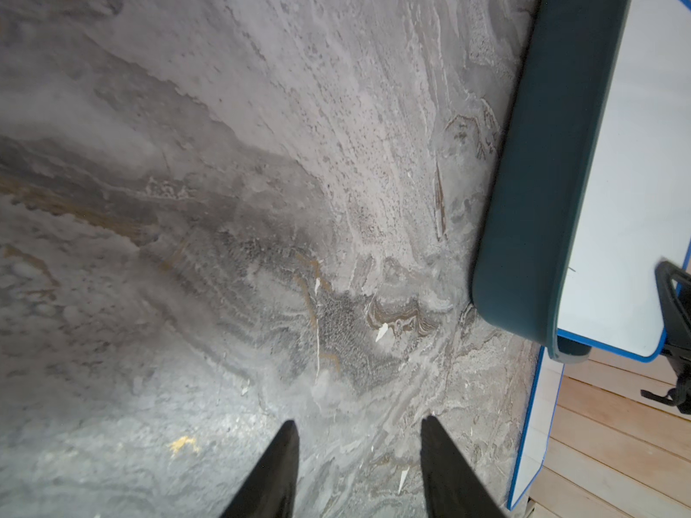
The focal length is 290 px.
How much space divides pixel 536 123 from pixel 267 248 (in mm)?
225

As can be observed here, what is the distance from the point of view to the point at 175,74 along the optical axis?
97 millimetres

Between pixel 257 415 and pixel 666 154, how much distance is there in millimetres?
389

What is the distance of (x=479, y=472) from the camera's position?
13.57 inches

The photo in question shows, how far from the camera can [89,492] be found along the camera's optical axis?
0.097 m

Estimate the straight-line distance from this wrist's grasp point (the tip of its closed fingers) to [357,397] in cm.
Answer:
8.7

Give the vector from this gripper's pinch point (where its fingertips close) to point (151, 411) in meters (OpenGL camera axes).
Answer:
(-0.074, 0.001, -0.012)

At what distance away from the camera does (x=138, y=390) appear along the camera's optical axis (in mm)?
103

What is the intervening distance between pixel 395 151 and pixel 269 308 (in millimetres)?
107

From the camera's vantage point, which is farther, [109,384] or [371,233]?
[371,233]

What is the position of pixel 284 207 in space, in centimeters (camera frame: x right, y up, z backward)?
(-2.6, 2.1, -12.8)

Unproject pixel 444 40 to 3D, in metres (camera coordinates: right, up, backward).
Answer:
(0.063, 0.129, -0.182)

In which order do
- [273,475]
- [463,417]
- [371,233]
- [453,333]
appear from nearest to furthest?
1. [273,475]
2. [371,233]
3. [453,333]
4. [463,417]

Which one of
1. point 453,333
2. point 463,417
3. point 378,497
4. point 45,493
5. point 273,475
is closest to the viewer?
point 273,475

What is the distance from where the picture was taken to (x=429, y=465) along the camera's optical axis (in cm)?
7.9

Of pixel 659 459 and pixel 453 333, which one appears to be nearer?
pixel 453 333

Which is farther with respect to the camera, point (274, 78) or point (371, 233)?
point (371, 233)

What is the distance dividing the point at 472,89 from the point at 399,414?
0.229 m

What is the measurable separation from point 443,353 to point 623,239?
0.622ft

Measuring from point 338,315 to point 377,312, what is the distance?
0.031 meters

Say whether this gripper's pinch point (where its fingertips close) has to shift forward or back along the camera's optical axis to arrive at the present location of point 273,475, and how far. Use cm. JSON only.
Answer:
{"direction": "back", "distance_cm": 2.5}

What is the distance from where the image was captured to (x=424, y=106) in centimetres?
17.8

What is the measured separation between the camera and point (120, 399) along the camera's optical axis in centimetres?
10.0

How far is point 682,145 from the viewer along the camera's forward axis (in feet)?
0.845

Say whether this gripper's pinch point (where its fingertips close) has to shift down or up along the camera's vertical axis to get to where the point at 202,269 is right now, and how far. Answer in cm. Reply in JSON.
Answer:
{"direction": "up", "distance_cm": 4.9}

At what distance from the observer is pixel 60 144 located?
0.273 ft

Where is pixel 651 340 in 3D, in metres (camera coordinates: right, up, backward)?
(0.301, -0.075, -0.267)
